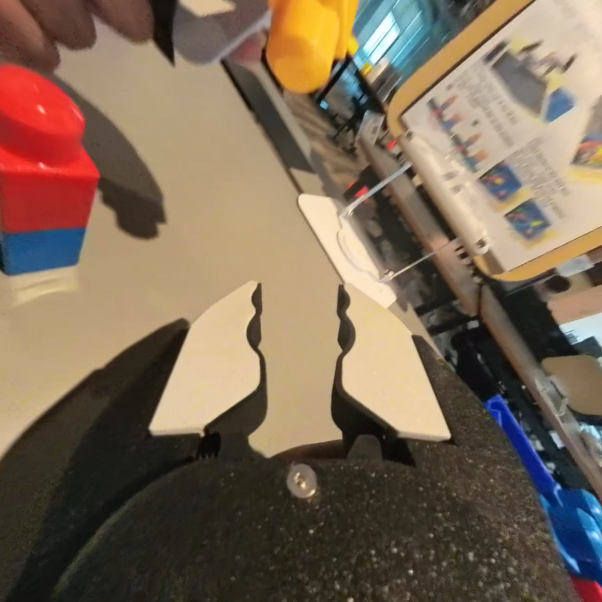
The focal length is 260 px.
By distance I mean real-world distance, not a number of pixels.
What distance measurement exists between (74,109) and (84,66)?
0.736 ft

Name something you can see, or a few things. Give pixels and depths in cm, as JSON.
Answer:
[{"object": "framed poster board", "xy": [497, 144], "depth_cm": 35.4}, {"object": "grey table", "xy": [209, 193], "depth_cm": 27.2}, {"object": "blue block", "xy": [40, 250], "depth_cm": 13.2}, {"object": "red block", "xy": [40, 160], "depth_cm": 9.7}, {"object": "orange block", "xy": [302, 44], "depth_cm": 9.4}]

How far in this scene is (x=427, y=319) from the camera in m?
2.404

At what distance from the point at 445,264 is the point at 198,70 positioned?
1449 mm

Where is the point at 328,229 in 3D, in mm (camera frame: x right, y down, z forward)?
(44, -117, 421)

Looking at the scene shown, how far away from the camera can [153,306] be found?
179mm

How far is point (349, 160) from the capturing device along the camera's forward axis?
400.6 centimetres

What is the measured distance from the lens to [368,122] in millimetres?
3693

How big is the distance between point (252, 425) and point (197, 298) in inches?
6.01

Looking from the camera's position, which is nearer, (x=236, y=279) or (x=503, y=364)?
(x=236, y=279)

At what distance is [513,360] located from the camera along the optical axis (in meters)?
1.368

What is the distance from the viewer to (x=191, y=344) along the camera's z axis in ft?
0.276

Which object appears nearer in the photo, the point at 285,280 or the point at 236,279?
the point at 236,279

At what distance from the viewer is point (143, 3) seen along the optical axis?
0.377 ft

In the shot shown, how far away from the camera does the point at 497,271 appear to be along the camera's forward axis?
1.238 feet

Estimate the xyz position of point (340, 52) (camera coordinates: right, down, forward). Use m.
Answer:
(0.017, -0.108, 0.112)

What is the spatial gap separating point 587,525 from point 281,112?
685 millimetres

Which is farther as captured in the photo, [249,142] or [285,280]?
[249,142]
